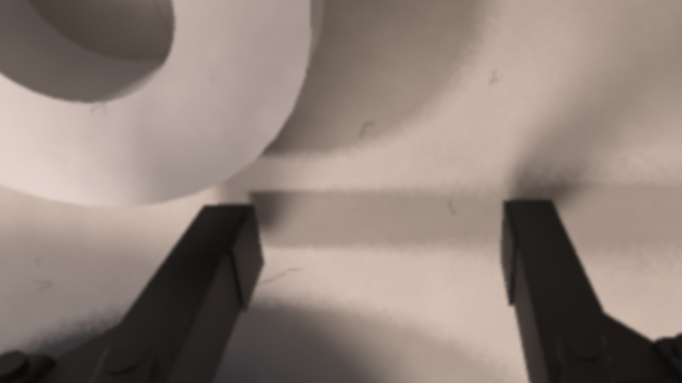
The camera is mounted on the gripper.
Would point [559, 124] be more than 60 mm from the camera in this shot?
Yes

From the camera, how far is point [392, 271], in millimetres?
142 mm

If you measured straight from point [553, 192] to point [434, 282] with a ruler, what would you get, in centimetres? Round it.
4 cm

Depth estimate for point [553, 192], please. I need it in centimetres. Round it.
13 cm

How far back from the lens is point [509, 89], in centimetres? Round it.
11 cm

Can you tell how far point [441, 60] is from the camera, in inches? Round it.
4 in

